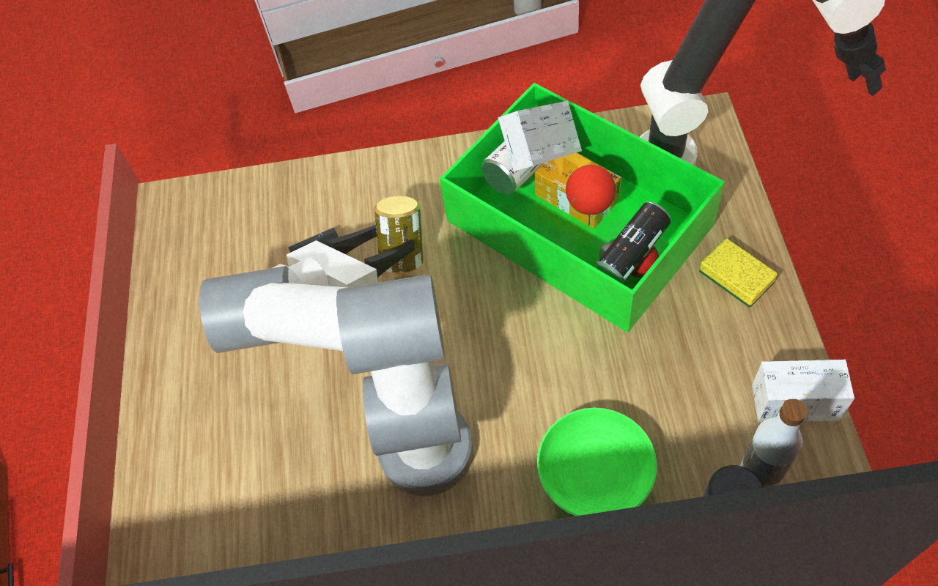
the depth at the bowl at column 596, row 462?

Its depth is about 1.35 m.

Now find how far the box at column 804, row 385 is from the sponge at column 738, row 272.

It comes to 0.24 m.

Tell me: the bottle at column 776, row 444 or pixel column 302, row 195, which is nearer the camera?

The bottle at column 776, row 444, by the look of it.

